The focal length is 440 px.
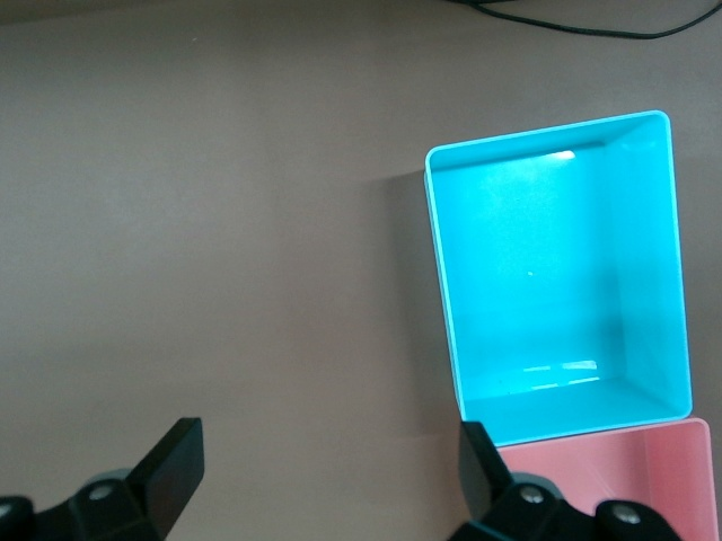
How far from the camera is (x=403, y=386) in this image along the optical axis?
0.565 meters

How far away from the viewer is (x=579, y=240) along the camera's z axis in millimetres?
545

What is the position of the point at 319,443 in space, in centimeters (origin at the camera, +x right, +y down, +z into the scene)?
(-5.8, 22.6, 57.5)

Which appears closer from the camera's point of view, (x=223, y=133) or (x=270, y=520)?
(x=223, y=133)

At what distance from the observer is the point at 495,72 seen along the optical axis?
524 millimetres

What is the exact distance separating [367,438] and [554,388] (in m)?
0.252

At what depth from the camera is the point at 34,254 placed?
55.3 cm

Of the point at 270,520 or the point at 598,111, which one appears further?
the point at 270,520

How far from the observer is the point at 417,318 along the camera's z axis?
0.556m

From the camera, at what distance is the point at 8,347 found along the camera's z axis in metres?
0.566

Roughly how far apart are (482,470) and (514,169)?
0.481 m

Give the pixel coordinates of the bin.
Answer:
(446,283)

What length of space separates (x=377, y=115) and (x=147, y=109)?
0.927 feet

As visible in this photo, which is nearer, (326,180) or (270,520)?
(326,180)

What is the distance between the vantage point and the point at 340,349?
22.08 inches

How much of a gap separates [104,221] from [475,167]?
470mm

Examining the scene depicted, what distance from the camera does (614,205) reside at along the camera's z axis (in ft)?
1.761

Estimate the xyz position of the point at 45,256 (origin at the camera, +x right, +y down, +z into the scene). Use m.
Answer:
(-0.407, -0.020, 0.553)
